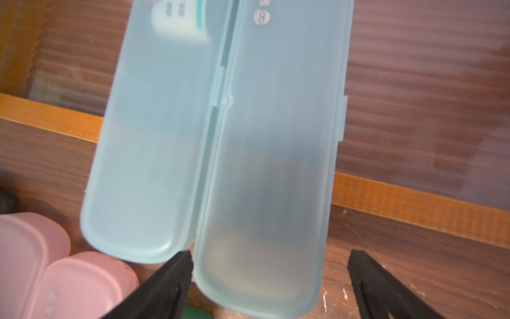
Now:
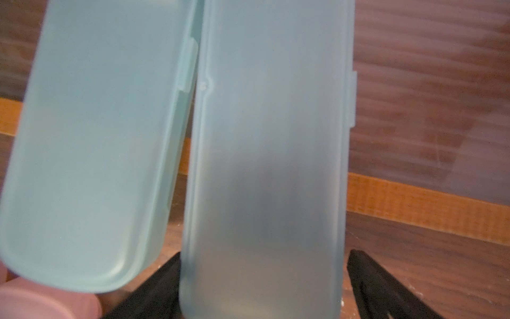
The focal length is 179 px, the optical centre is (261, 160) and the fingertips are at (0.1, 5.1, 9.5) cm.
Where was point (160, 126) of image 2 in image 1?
[198, 133]
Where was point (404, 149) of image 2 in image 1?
[407, 157]
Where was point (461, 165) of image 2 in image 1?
[459, 172]
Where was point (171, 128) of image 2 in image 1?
[206, 135]
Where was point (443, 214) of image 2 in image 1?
[436, 214]
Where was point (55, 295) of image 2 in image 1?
[106, 267]
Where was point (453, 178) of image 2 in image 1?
[451, 184]
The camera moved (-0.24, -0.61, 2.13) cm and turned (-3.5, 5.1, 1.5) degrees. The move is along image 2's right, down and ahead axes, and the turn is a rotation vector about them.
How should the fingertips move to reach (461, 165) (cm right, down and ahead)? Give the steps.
Match in image 1: (459, 172)
Lens distortion: small
Corrected for the turn = (459, 172) rotated by (3.5, -5.1, -1.5) degrees = (427, 156)
Disparity in x = 427 - 461 = -34 px
Pixels from centre = 427 - 261 = 166 px
Depth = (focal length * move right - pixels from centre * move ahead) / disparity = (179 * (-0.24) - 166 * 2.13) / (-34) = (-42.96 - 353.58) / (-34) = -396.54 / (-34) = 11.7 cm
Right of the camera = (x - centre x) * depth / focal length = (461 - 261) * 11.7 / 179 = 13.1 cm
Down from the camera = (y - centre y) * depth / focal length = (165 - 160) * 11.7 / 179 = 0.3 cm
Offset = (right, down, depth) - fingertips = (13.1, 0.3, 11.7) - (0.1, 5.1, 9.5) = (13.0, -4.8, 2.2) cm
Between the fingers? no
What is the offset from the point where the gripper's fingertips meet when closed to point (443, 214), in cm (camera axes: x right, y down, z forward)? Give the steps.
Match in image 1: (436, 214)
Lens distortion: small
Corrected for the turn = (436, 214) rotated by (3.5, -5.1, -1.5) degrees = (406, 195)
Disparity in x = 406 - 443 = -37 px
Pixels from centre = 406 - 261 = 145 px
Depth = (focal length * move right - pixels from centre * move ahead) / disparity = (179 * (-0.24) - 145 * 2.13) / (-37) = (-42.96 - 308.85) / (-37) = -351.81 / (-37) = 9.5 cm
Right of the camera: about 9.7 cm
Down from the camera: about 2.7 cm
Offset = (right, down, depth) - fingertips = (9.7, 2.7, 9.5) - (0.1, 5.1, 9.5) = (9.6, -2.4, 0.0) cm
Between the fingers? no
